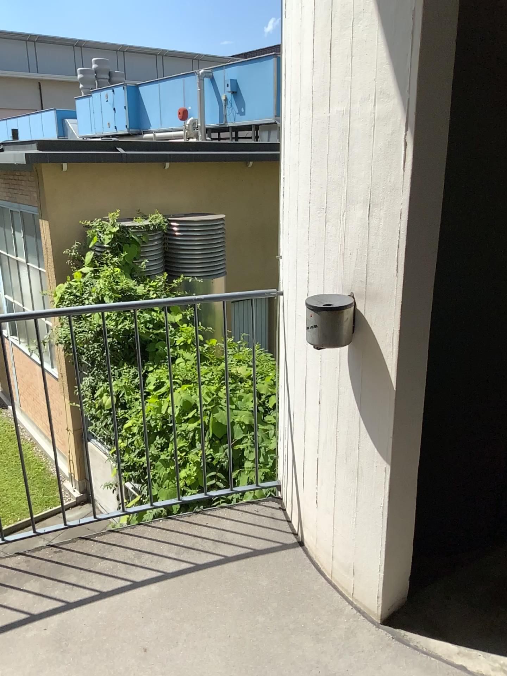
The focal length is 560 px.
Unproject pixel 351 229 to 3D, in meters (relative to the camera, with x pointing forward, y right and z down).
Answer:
(1.78, 0.31, -0.32)

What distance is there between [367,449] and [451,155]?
2.61m

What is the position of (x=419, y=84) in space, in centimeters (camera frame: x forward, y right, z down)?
(152, 45, -67)

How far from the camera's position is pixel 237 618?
6.62ft

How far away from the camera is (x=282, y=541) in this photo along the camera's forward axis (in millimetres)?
2396

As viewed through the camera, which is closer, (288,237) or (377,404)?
(377,404)

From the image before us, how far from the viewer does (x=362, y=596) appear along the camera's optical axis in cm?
202

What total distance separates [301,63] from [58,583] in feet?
6.98

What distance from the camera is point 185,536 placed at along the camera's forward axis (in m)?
2.44

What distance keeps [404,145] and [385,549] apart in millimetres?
1314

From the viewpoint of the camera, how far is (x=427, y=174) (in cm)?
159

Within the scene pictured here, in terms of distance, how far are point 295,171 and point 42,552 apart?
1.84 meters

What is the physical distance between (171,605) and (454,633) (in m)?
1.01

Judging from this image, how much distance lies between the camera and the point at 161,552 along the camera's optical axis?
7.64 feet

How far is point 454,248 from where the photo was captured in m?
3.88

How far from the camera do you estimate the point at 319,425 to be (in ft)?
6.99

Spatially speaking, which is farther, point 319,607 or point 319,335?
point 319,607

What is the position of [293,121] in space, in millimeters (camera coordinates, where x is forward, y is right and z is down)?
(2070, 150, -769)

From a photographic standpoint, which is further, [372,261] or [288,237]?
[288,237]

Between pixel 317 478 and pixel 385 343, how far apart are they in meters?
0.72

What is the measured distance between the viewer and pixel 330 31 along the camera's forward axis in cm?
176
